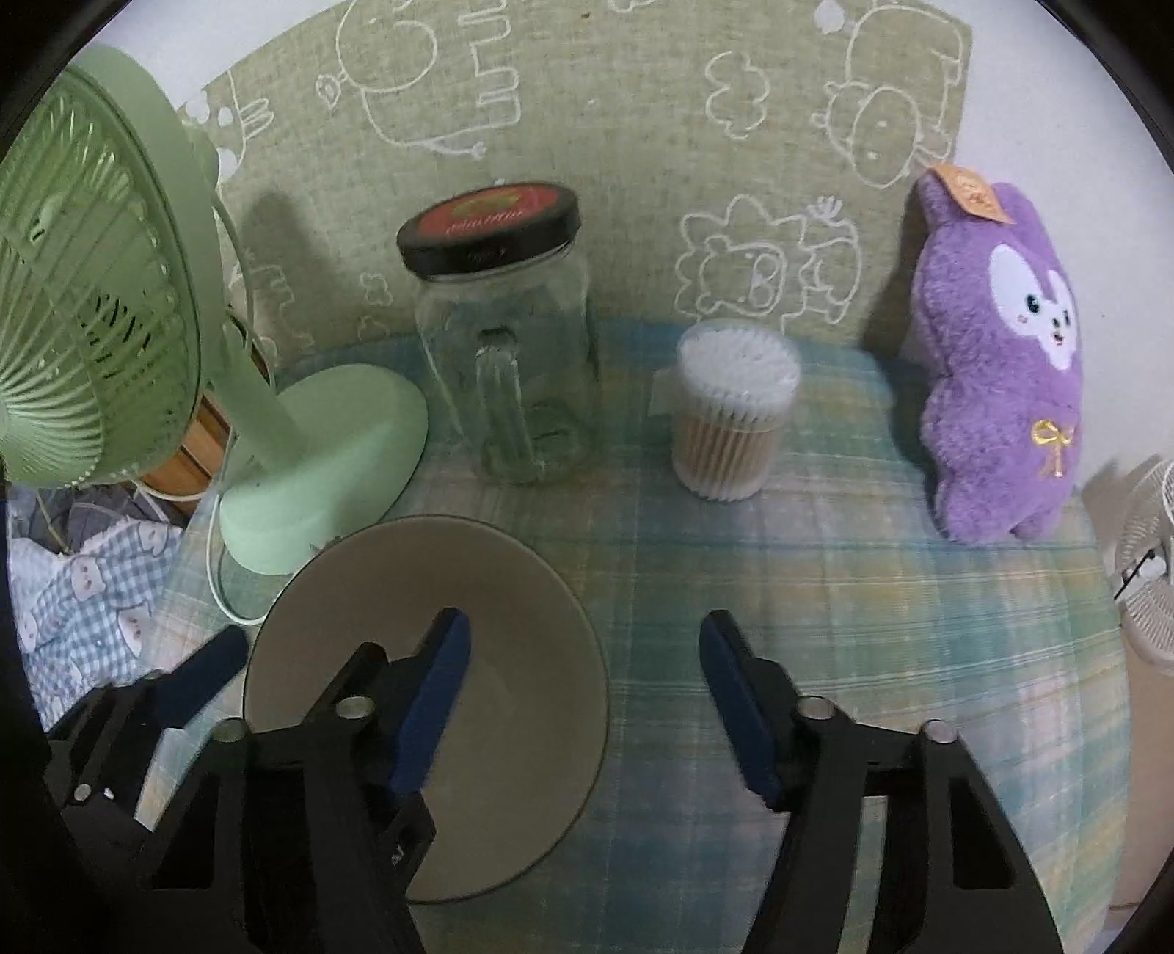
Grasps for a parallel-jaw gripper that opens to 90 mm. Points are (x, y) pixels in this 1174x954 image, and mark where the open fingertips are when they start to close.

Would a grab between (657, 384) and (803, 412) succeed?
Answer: Yes

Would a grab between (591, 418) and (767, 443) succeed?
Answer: No

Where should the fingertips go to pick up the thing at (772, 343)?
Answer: [[652, 385], [809, 423]]

